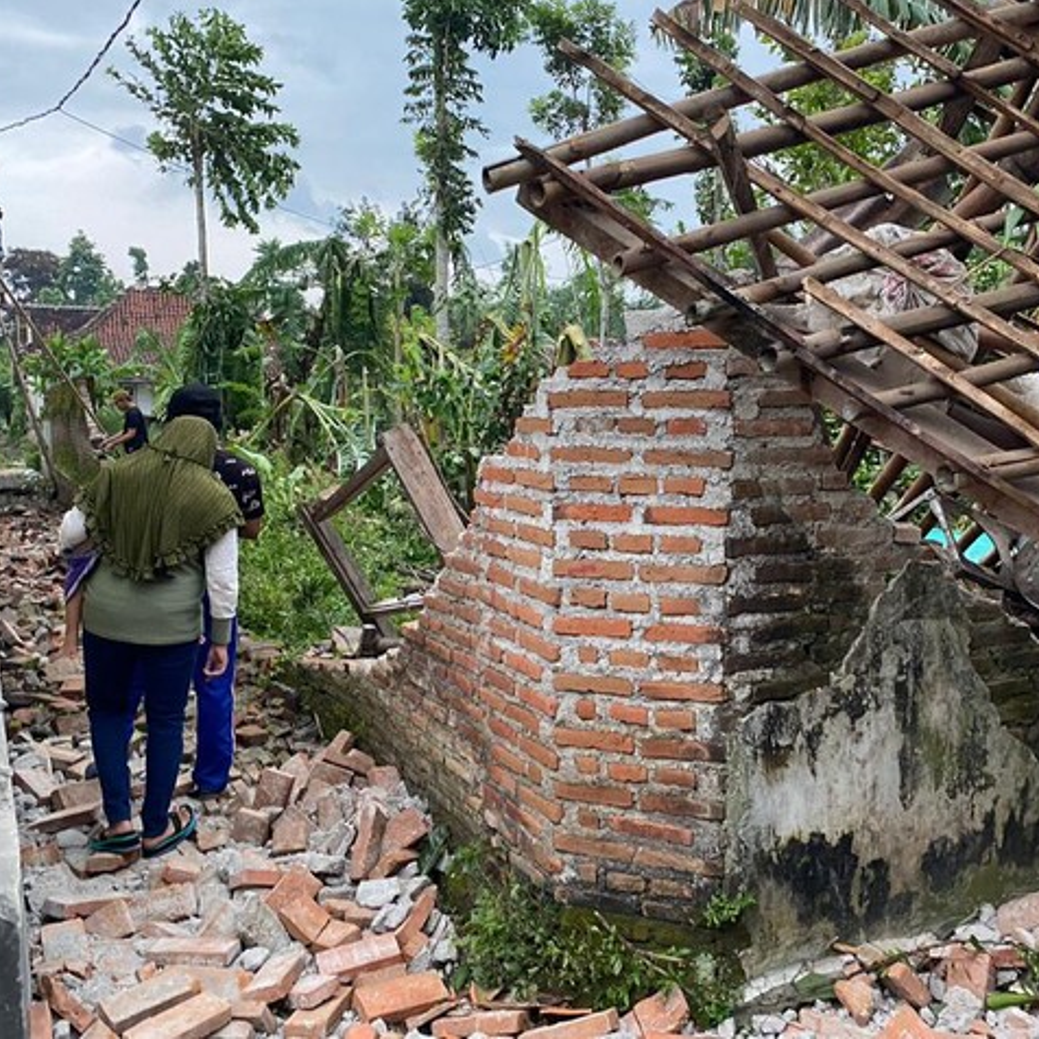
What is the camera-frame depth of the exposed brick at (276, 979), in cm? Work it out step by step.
Edge pixels: (297, 947), (257, 1002)
Physical span across the view ~ 20.7 cm
Span in pixels = sqrt((297 - 257)**2 + (1002 - 947)**2) = 68 px
Focal length ~ 1070 px
Depth = focal length * physical span / span in pixels = 1070 * 20.7 / 68 = 325.7 cm
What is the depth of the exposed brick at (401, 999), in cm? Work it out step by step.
Edge pixels: (353, 1008), (447, 987)
Physical span across the view ~ 29.0 cm
Span in pixels = sqrt((447 - 353)**2 + (1008 - 987)**2) = 96 px
Depth = focal length * physical span / span in pixels = 1070 * 29.0 / 96 = 323.2 cm
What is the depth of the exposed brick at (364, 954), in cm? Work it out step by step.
Edge pixels: (319, 971), (399, 944)
Physical span across the view ~ 26.8 cm
Span in pixels = sqrt((399 - 319)**2 + (971 - 944)**2) = 84 px
Depth = focal length * physical span / span in pixels = 1070 * 26.8 / 84 = 341.4 cm
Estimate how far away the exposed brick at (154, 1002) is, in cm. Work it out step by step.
Edge pixels: (104, 1021), (192, 976)
Physical span across the view ~ 28.7 cm
Span in pixels = sqrt((192 - 104)**2 + (1021 - 976)**2) = 99 px
Depth = focal length * physical span / span in pixels = 1070 * 28.7 / 99 = 310.2 cm
